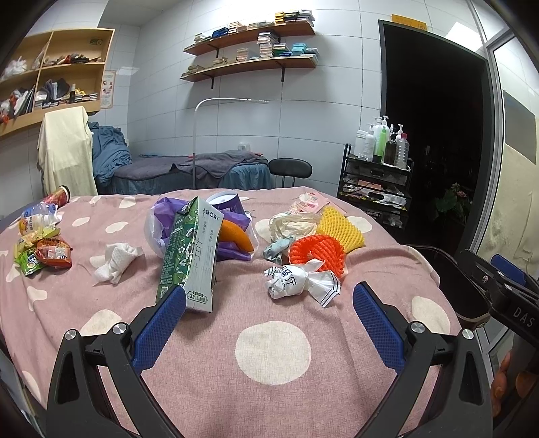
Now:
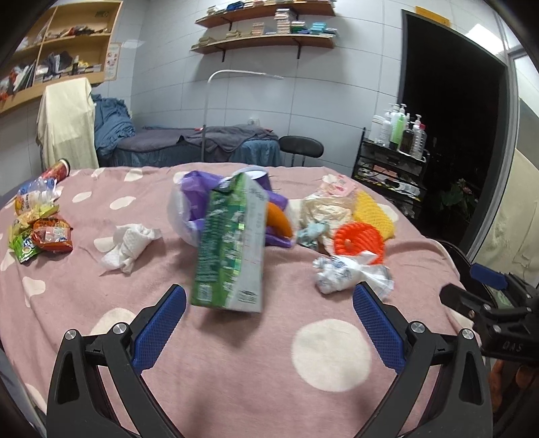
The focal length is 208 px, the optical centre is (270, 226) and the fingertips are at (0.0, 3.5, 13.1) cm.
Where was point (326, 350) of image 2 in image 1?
[267, 347]
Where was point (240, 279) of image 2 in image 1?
[190, 282]
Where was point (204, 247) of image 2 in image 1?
[166, 257]
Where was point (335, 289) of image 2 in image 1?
[283, 294]
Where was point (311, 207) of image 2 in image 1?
[279, 225]
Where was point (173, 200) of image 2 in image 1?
[147, 222]
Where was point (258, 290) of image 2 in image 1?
[209, 293]
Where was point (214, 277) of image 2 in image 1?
[170, 280]
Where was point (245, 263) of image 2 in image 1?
[195, 270]
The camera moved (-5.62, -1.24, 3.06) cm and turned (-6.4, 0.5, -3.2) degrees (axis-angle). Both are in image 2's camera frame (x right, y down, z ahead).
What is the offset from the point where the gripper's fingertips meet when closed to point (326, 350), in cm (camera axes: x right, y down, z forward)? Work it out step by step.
Same point in image 1: (267, 347)
Lens distortion: too large to triangulate
Depth by eye ~ 14.5 cm
Right of the camera ~ 4.7 cm
Down from the camera ~ 10.3 cm
Offset = (right, down, depth) - fingertips = (4.7, 10.3, 14.5) - (0.0, 3.5, 13.1) = (4.7, 6.8, 1.4) cm
Between the fingers? no
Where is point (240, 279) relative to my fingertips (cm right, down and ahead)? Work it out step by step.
Same point in image 1: (190, 282)
Lens distortion: too large to triangulate
Depth by eye ~ 15.2 cm
Right of the camera ~ -2.3 cm
Down from the camera ~ 4.1 cm
Offset = (right, down, depth) - fingertips = (-2.3, 4.1, 15.2) - (0.0, 3.5, 13.1) = (-2.3, 0.6, 2.1) cm
Between the fingers? no
